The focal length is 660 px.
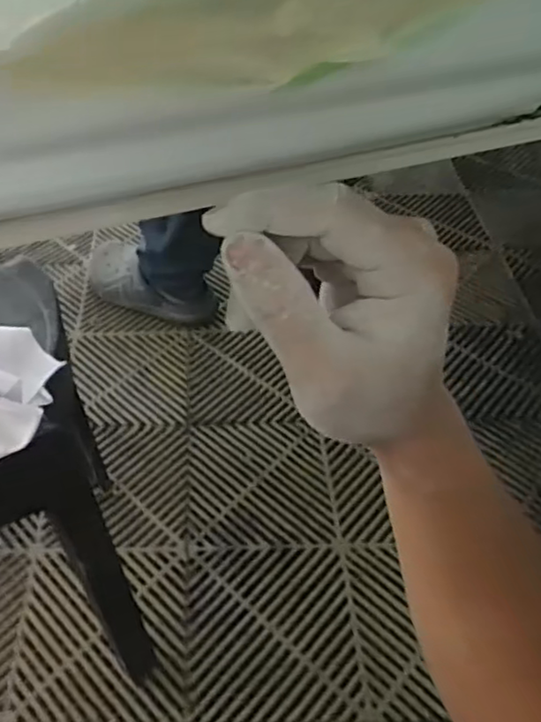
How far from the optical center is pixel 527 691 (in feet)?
1.135

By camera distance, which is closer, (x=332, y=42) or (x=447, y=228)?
(x=332, y=42)

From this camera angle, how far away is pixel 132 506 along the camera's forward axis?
0.935 m

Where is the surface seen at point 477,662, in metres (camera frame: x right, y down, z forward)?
(0.098, 0.145, 0.355)

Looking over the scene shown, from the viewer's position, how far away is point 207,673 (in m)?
0.800

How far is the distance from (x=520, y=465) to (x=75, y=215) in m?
0.918

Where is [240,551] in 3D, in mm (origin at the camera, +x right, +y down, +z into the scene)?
(-45, 249, 907)

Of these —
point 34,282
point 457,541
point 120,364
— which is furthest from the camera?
point 120,364

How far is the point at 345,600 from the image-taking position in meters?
0.860

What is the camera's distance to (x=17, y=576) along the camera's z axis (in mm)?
857

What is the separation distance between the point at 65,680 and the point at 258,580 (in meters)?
0.258

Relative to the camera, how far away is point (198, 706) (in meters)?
0.776

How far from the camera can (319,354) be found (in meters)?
0.231

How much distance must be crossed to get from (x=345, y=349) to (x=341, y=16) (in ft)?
0.355

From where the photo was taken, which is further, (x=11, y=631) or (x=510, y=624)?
(x=11, y=631)

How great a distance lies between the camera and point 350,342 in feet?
0.778

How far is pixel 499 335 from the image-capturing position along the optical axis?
117.1 centimetres

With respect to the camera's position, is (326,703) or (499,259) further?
(499,259)

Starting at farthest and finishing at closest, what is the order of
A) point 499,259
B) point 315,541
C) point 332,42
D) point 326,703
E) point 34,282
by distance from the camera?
point 499,259 → point 315,541 → point 326,703 → point 34,282 → point 332,42

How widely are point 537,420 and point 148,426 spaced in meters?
0.590

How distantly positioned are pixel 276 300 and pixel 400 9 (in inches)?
3.87

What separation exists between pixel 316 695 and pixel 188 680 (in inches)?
5.70

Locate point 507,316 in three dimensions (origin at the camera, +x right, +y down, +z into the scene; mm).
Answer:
(448, -93, 1336)
